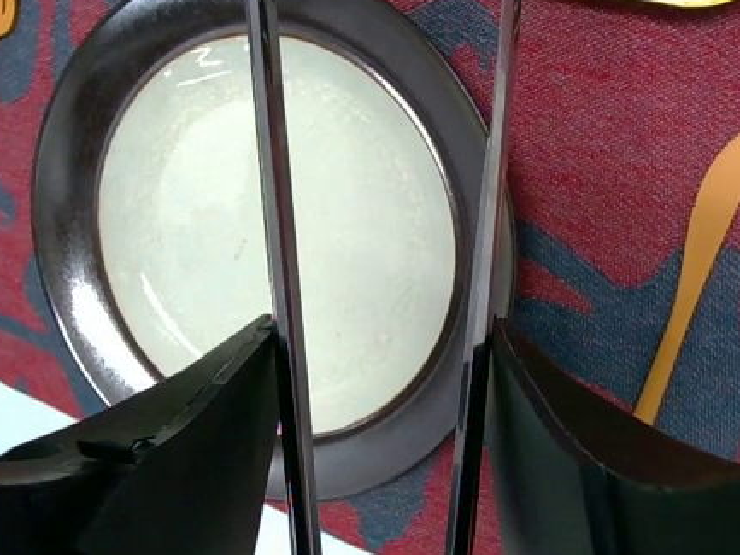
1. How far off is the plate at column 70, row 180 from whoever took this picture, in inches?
12.2
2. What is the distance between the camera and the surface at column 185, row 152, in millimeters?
300
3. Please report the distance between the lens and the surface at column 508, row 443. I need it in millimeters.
112
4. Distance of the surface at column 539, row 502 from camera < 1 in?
No
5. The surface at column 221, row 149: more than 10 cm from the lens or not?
Yes
